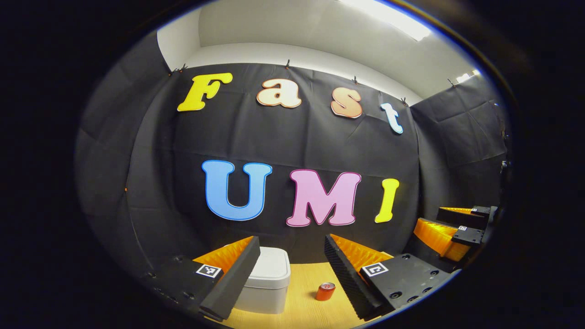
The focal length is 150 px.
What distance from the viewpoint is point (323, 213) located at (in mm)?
661

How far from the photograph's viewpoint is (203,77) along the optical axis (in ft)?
2.001

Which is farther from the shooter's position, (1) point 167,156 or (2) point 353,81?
(2) point 353,81

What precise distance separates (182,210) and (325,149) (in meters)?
0.832

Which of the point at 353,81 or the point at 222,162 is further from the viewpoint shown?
the point at 353,81

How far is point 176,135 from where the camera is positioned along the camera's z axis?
1.927ft

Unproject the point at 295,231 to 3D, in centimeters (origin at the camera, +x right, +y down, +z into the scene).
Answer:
(1.6, 34.7, 65.2)

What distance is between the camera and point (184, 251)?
57.1 cm

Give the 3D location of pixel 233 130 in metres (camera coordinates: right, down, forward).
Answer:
(-0.278, -0.205, 0.628)

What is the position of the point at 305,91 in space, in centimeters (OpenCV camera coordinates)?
(7.0, -46.8, 66.9)

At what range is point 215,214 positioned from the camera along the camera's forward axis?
2.003 ft

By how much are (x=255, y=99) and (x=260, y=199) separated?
55.7 cm

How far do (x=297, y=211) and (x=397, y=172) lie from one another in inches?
25.13

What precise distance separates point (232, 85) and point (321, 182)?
2.477 ft

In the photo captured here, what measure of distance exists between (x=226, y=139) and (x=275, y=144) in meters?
0.236

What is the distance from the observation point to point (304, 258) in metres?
0.658

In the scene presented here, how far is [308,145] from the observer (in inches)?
26.13

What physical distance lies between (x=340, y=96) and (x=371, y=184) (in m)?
0.575

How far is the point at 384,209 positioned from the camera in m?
0.695

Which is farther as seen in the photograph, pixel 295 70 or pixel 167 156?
pixel 295 70

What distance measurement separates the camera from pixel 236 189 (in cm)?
62.6
